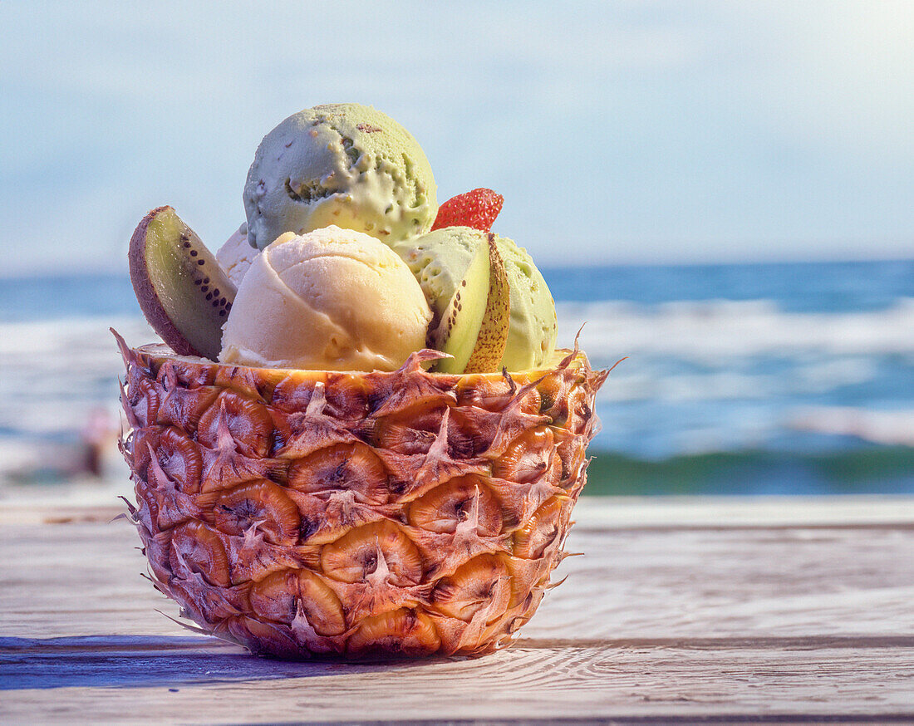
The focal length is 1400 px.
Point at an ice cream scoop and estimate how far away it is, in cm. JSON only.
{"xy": [326, 305], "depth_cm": 34.9}
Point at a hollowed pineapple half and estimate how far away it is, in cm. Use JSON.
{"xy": [356, 497], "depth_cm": 33.7}
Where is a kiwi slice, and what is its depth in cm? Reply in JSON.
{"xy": [179, 285], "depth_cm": 38.1}
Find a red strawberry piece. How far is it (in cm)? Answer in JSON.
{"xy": [469, 210], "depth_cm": 40.2}
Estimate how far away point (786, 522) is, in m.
0.514
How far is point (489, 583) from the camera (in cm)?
35.3
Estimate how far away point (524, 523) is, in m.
0.354
